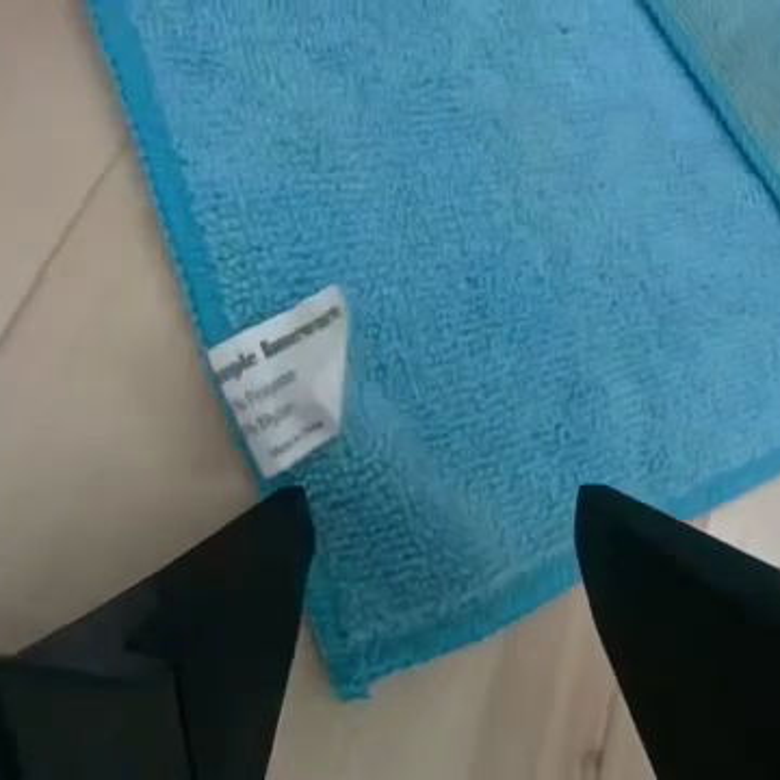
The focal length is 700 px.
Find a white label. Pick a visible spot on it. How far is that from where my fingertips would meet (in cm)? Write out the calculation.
Where the fingertips would meet: pixel (435, 520), depth ≈ 11.0 cm
White label: pixel (282, 384), depth ≈ 10.6 cm
Ahead = object depth − fingertip depth = 10.6 − 11.0 = -0.4 cm
Right of the fingertips ≈ -2.3 cm
Down from the fingertips ≈ -2.1 cm
Straight-line distance = √(ahead² + right² + down²) = √((-0.4)² + (-2.3)² + (-2.1)²) = 3.1 cm
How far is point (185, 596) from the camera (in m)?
0.069
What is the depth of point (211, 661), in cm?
6.5
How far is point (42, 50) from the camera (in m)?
0.098
